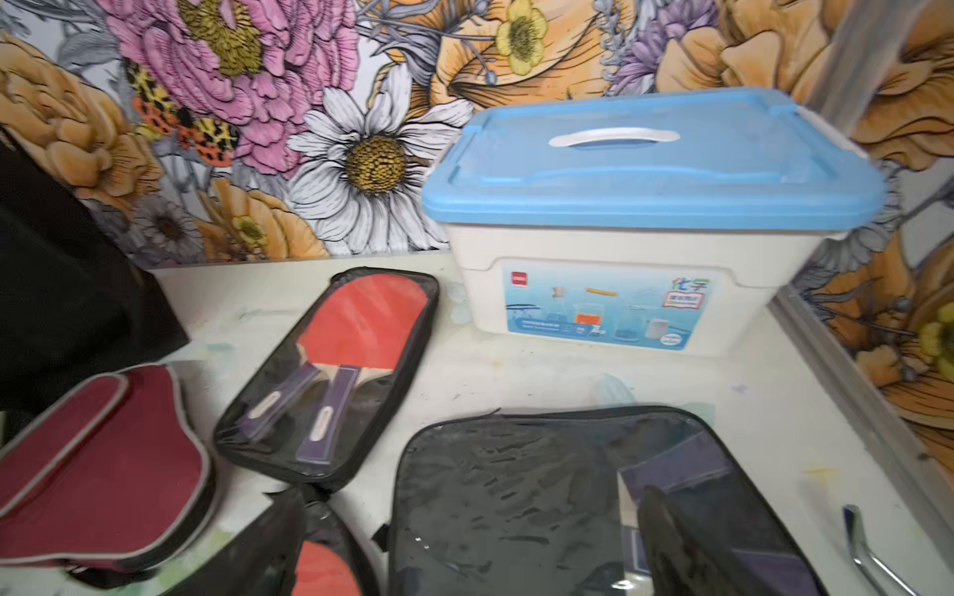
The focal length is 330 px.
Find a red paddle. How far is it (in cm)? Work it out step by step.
Location: (369, 315)
Edge pixels: (299, 459), (388, 274)
Size in the image = sqrt((388 - 299)**2 + (459 - 274)**2) = 205 px
Real size ~ 24.5 cm
Depth = focal length * real size / size in the image = 330 * 24.5 / 205 = 39.4 cm
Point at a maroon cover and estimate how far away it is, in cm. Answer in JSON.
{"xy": [107, 487], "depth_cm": 30.4}
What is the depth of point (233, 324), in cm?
49.9
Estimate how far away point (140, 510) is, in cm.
28.7
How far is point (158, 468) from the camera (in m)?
0.309
